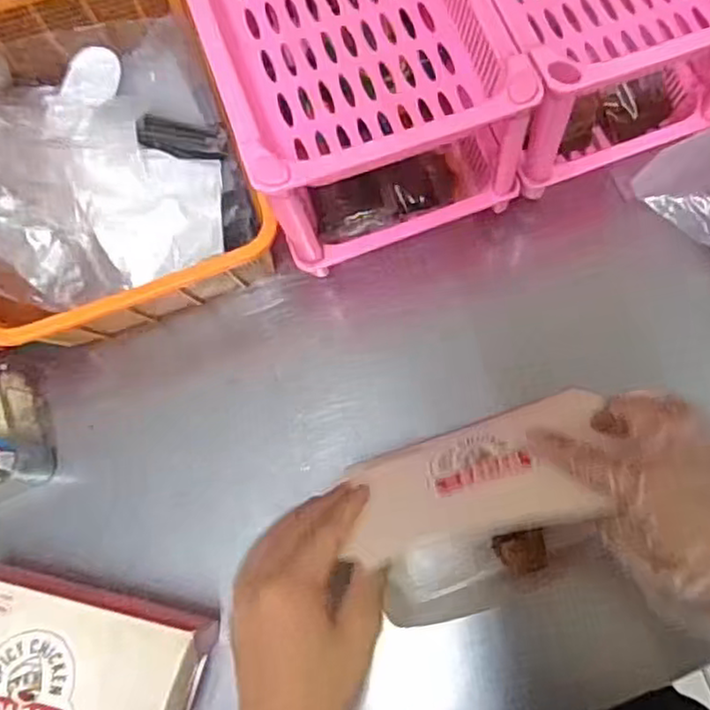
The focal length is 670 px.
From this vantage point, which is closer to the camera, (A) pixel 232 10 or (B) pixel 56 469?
(A) pixel 232 10

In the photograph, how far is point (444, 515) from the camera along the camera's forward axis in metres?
0.475

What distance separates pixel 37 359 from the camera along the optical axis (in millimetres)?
615

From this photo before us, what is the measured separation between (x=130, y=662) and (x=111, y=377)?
0.740 ft

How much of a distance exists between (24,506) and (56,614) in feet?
0.362

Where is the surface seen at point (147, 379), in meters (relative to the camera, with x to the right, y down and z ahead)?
(-0.169, 0.017, 0.610)

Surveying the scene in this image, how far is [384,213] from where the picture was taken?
1.911 ft

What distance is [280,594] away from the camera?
0.383m

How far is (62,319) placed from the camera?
1.684 ft

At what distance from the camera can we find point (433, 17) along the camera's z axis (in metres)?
0.495

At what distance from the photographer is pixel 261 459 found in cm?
58.7

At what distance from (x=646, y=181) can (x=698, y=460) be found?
26.7 centimetres

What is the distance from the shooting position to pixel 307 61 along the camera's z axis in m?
0.502

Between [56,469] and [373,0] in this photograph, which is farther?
[56,469]

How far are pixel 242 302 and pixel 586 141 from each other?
34.9 cm

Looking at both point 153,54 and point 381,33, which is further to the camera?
point 153,54

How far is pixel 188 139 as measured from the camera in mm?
585

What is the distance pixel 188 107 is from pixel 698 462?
1.619 ft

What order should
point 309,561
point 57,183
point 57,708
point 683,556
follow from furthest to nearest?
point 57,183 > point 57,708 > point 309,561 > point 683,556

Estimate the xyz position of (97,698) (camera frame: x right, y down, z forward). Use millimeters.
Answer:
(-161, 220, 497)

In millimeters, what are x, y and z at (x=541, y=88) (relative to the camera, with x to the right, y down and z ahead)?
(123, -176, 413)

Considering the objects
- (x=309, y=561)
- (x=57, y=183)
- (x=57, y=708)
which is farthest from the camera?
(x=57, y=183)

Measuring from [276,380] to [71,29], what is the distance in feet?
1.169
